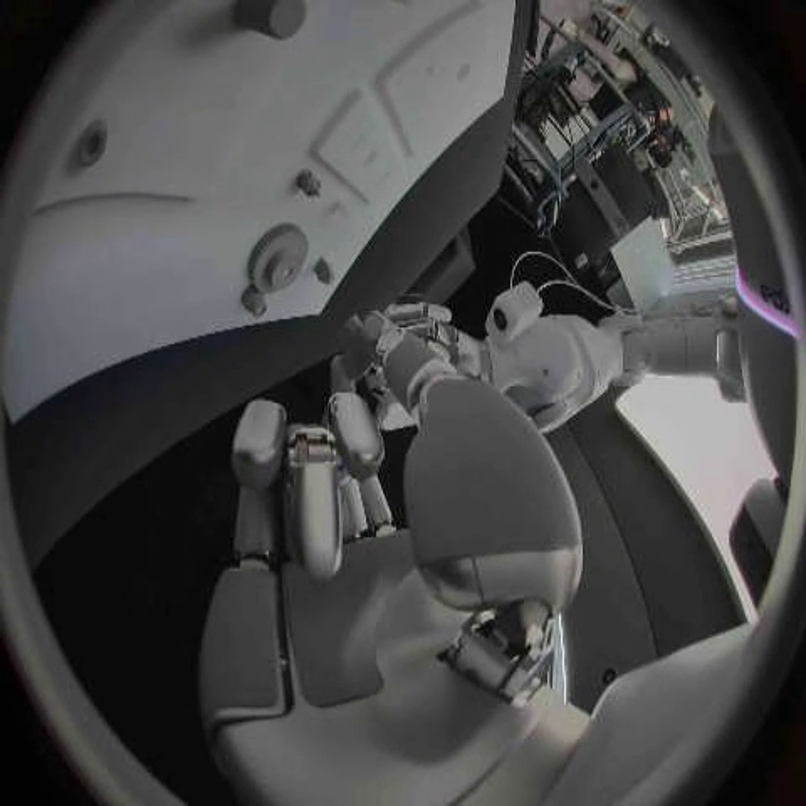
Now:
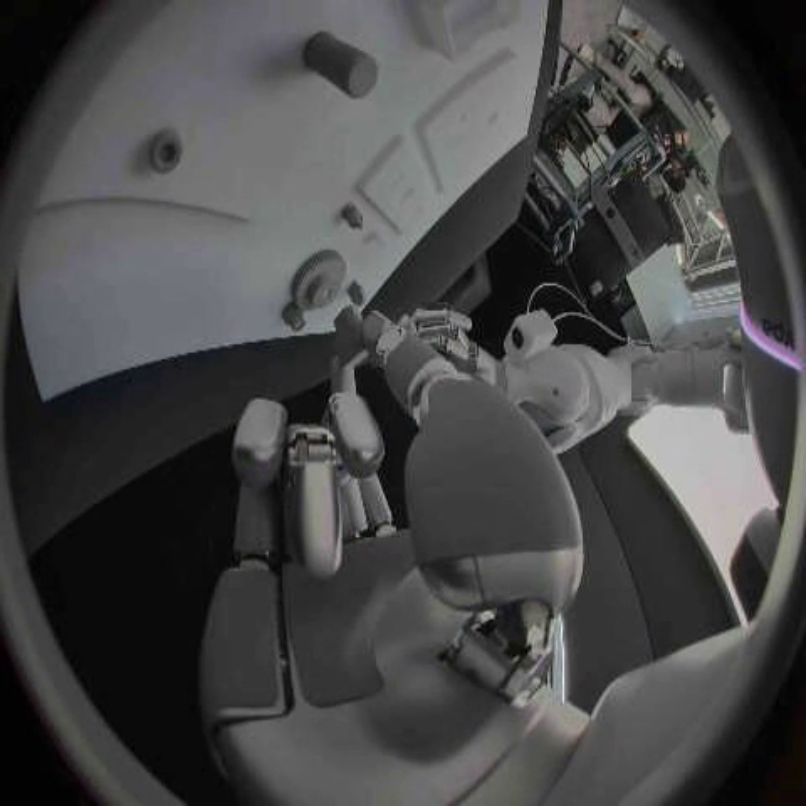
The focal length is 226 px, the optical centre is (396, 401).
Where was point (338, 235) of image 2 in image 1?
[295, 207]
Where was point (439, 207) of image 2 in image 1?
[410, 173]
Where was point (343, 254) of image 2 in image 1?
[303, 228]
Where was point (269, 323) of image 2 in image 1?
[229, 310]
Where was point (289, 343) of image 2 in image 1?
[252, 331]
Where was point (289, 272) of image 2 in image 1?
[245, 253]
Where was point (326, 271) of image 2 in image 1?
[285, 248]
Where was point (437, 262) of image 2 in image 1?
[414, 236]
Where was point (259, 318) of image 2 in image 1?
[219, 306]
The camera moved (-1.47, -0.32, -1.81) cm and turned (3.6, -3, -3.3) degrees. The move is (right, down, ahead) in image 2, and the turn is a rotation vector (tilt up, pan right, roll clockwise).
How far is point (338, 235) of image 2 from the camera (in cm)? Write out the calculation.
Match in image 1: (295, 207)
Lens distortion: too large to triangulate
Depth ≈ 18.3 cm
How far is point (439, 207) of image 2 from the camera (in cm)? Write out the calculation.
Match in image 1: (410, 173)
Lens distortion: too large to triangulate
Depth ≈ 25.1 cm
